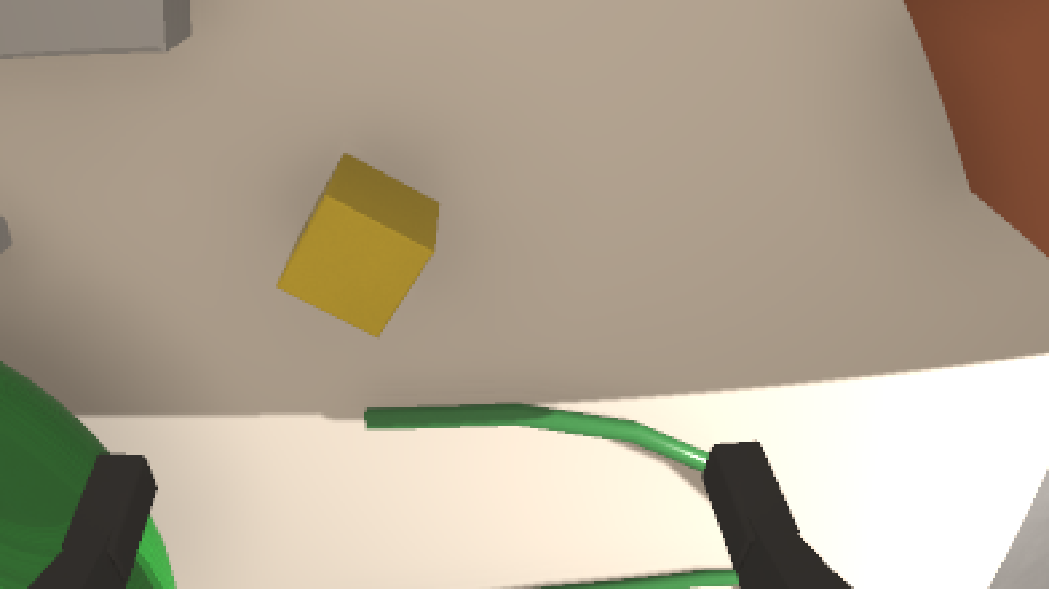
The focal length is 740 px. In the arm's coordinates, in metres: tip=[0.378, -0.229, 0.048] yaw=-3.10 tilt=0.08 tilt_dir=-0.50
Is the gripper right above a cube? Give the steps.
Cube: at (362, 247)
Where the gripper would land: (449, 210)
Offset right in the image ≈ -0.017 m
Offset up in the image ≈ 0.004 m
Image right, in the arm's axes = (cos(yaw), sin(yaw)) = (cos(-3.10), sin(-3.10)) = (-0.999, -0.042)
Image up, in the arm's axes = (-sin(yaw), cos(yaw)) = (0.042, -0.999)
Move = offset right · image right + offset up · image up = -0.017 · (-0.999, -0.042) + 0.004 · (0.042, -0.999) = (0.017, -0.003) m
New position = tip + move = (0.378, -0.229) + (0.017, -0.003) = (0.395, -0.232) m
Distance to move = √(0.017² + (-0.003)²) = 0.017 m
Lined up (within 0.02 m)? 0.017 < 0.02, so yes
